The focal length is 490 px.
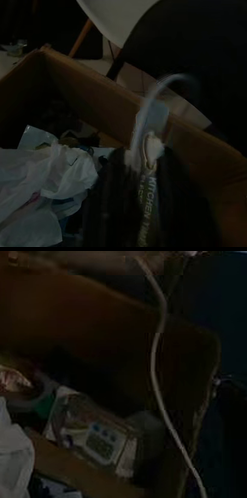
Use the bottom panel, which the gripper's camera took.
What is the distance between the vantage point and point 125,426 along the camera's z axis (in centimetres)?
54.8

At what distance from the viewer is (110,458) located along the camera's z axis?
0.521m

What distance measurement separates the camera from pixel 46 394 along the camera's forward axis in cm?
55.7

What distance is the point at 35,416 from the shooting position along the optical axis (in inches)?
21.22

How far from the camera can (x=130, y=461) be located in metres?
0.527

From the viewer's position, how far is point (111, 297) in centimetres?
58.0

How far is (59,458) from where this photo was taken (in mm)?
500

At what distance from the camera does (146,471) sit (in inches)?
20.96

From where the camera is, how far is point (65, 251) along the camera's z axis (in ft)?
0.830
